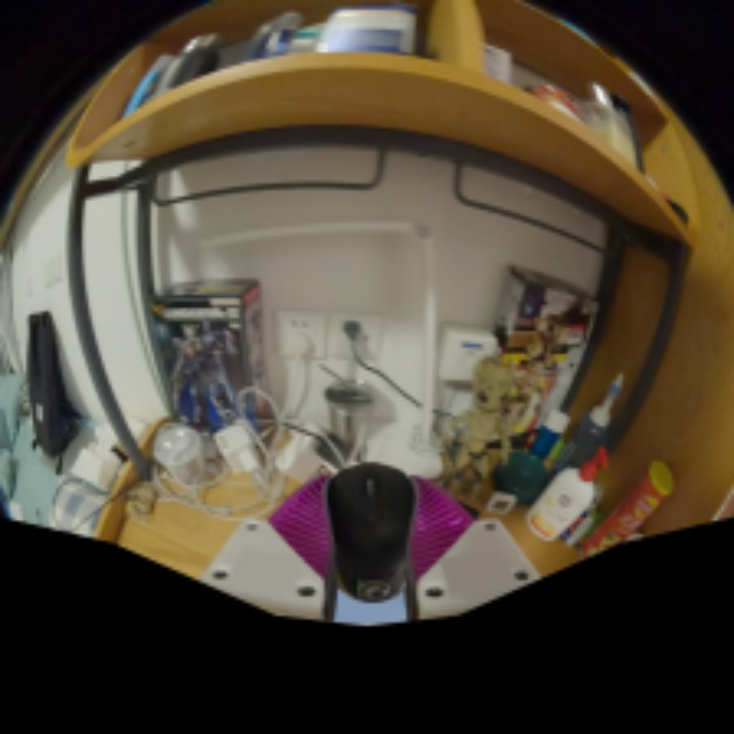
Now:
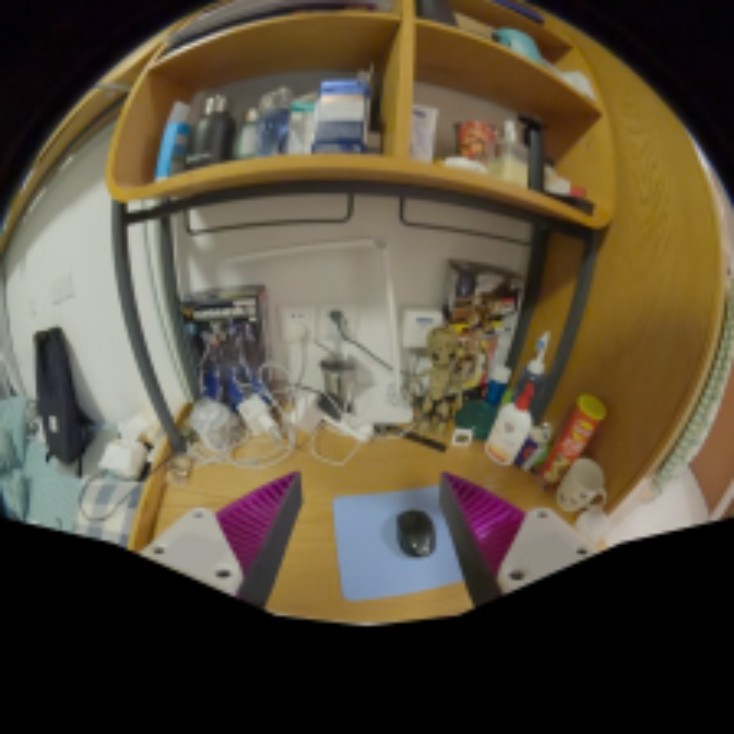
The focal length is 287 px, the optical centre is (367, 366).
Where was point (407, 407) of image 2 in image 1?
[436, 458]
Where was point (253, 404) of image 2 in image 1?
[234, 435]
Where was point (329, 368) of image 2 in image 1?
[336, 400]
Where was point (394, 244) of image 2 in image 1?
[439, 236]
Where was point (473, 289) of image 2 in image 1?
[539, 310]
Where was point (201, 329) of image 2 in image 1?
[173, 333]
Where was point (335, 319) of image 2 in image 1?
[350, 334]
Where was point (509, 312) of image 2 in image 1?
[576, 344]
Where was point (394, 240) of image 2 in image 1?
[440, 232]
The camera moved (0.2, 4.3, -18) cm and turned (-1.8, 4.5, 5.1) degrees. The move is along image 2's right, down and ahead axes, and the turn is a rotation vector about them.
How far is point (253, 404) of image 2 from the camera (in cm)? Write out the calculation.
Same point in image 1: (234, 435)
Lens distortion: too large to triangulate
Depth ≈ 63.1 cm
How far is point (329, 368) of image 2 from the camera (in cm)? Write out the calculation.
Same point in image 1: (336, 400)
Lens distortion: small
Without the rotation = (336, 400) rotated by (1.8, -4.5, -5.1) degrees = (316, 395)
Parallax in y = 395 - 368 = 27 px
Pixels from centre = 395 - 366 = 29 px
Depth = (focal length × move down - pixels from centre × move ahead) / parallax = (287 × 4.3 - 29 × (-18)) / 27 = (1234.1 - (-522)) / 27 = 1756.1 / 27 = 65.0 cm
